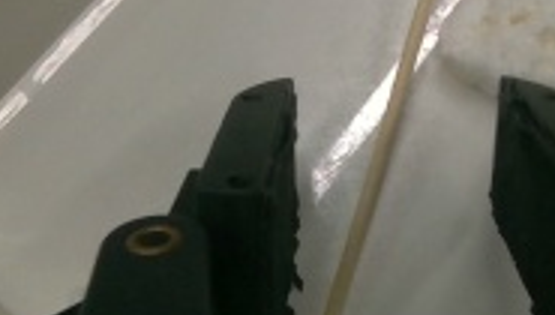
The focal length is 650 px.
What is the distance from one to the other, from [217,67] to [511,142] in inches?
2.52

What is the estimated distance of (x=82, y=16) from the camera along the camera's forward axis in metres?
0.137

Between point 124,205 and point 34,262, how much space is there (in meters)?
0.019

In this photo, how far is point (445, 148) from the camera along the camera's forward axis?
12.3 cm

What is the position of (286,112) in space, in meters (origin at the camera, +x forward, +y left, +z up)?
(0.088, -0.001, 0.006)

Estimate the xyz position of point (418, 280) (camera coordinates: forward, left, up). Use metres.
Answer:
(0.116, -0.025, -0.022)

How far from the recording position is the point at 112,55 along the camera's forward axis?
0.134m

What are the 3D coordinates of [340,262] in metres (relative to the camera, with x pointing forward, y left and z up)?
(0.119, -0.012, -0.019)

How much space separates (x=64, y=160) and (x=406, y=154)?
0.065 meters

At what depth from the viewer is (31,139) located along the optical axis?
0.131m

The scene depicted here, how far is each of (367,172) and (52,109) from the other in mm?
63

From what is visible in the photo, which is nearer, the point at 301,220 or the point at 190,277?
the point at 190,277

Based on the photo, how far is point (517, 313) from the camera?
113 millimetres

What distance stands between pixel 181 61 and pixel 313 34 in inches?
1.08

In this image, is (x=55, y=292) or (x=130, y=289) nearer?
(x=130, y=289)

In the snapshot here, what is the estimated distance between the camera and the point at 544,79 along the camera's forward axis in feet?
0.378

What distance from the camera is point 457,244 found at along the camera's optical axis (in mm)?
118

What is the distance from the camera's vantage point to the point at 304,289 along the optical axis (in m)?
0.118

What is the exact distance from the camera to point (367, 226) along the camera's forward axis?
12.0cm

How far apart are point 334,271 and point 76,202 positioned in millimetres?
50
